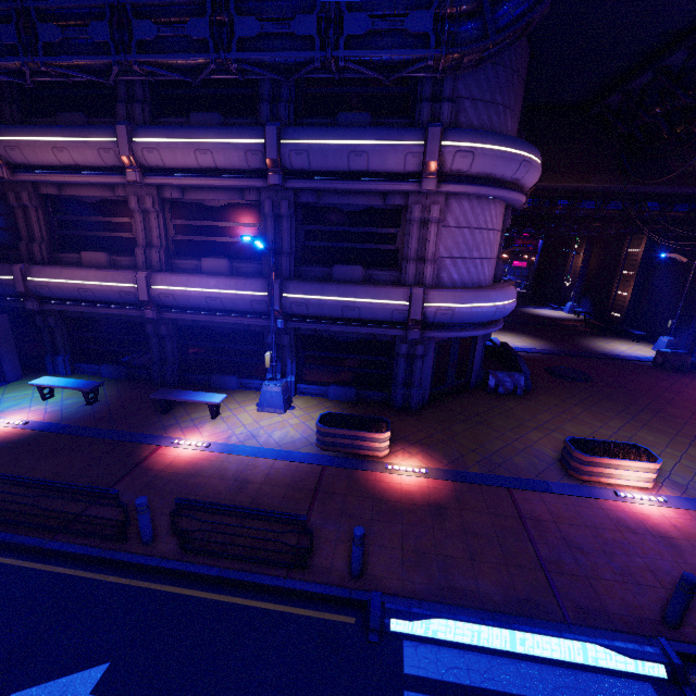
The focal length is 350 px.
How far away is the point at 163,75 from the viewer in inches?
362

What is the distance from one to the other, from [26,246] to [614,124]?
25363 mm

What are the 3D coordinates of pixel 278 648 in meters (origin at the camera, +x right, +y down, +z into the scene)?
(-1.12, 4.86, 5.62)

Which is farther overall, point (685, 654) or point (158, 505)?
point (158, 505)

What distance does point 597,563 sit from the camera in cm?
717

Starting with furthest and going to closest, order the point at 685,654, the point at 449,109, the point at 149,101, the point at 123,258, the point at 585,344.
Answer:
1. the point at 585,344
2. the point at 123,258
3. the point at 149,101
4. the point at 449,109
5. the point at 685,654

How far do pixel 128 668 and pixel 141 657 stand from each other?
187 millimetres

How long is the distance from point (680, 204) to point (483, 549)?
2459 centimetres

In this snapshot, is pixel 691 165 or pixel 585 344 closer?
pixel 691 165

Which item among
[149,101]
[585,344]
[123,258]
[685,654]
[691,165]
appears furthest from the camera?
[585,344]

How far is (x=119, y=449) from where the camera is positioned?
10.2 meters

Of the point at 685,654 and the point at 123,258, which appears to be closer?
the point at 685,654

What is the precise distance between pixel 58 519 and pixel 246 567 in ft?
13.7

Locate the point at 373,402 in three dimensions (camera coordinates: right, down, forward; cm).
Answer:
(101, 218, 1382)

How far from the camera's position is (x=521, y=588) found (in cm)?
657

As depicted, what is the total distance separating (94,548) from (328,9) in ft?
40.9

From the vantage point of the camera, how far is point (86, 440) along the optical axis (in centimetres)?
1055

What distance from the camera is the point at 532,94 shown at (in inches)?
612

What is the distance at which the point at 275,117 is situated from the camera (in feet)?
36.6

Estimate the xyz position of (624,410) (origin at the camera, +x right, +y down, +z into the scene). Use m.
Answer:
(11.23, 2.54, 14.12)

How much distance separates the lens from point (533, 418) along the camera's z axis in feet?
43.2

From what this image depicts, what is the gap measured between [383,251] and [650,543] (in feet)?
34.7

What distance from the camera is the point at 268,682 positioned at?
5191 millimetres
